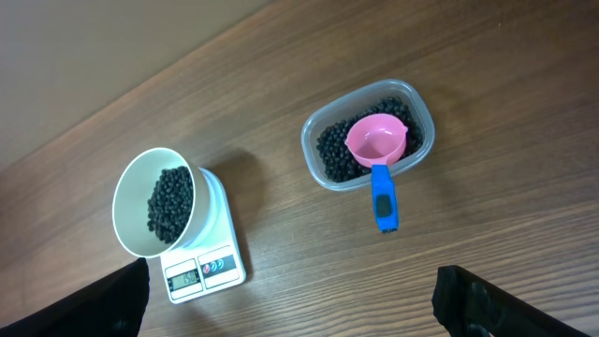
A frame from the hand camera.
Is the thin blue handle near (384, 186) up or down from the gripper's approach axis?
Down.
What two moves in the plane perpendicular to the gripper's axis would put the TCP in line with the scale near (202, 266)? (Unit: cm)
15.6 cm left and 28.2 cm down.
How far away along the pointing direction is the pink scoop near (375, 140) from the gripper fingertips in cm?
Approx. 32.1 cm.
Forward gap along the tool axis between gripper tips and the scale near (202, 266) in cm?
Approx. 31.2 cm.
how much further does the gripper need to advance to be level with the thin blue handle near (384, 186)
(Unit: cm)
Approx. 23.4 cm.
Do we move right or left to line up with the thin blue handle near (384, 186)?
Right.
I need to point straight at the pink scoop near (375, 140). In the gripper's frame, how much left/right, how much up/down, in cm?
10.6 cm right and 6.7 cm down.
